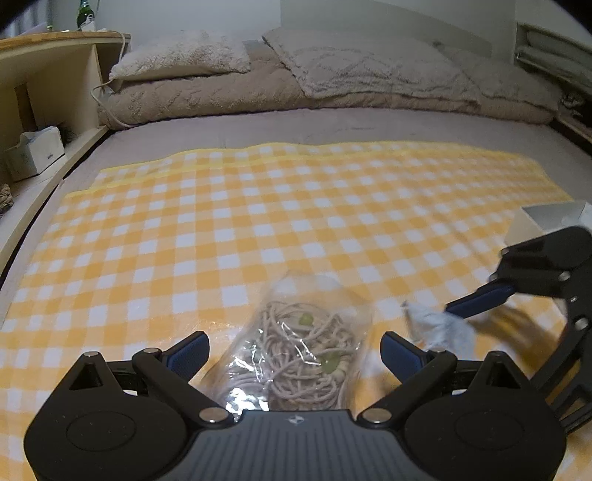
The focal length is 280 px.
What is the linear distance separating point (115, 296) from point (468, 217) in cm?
40.4

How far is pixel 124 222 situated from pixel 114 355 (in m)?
0.172

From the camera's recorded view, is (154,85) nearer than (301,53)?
Yes

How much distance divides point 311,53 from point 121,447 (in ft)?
2.822

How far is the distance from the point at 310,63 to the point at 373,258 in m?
0.646

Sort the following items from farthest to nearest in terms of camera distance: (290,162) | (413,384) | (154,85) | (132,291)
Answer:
(154,85), (290,162), (132,291), (413,384)

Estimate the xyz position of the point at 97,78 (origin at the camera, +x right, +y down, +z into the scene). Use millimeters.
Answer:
(-512, -497, 438)

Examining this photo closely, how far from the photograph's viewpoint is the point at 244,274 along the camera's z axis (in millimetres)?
227

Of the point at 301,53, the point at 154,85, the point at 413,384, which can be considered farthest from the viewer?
the point at 301,53

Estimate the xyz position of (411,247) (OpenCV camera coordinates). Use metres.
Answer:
(0.119, -0.024, 0.267)

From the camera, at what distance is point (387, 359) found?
12.9cm

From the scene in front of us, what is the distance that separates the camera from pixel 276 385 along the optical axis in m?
0.131

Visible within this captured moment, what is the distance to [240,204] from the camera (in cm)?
30.1

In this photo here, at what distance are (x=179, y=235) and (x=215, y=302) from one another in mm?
95

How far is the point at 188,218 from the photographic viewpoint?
0.278 metres

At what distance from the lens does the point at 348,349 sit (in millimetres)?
157

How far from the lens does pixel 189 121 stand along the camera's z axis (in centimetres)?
54.4

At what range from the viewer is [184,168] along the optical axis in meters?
0.356

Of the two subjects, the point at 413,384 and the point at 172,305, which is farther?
the point at 172,305

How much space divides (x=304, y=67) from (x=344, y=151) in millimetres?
391

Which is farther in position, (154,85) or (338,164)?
(154,85)

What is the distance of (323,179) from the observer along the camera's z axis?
353mm

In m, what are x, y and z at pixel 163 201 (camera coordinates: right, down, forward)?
(-0.160, -0.083, 0.298)
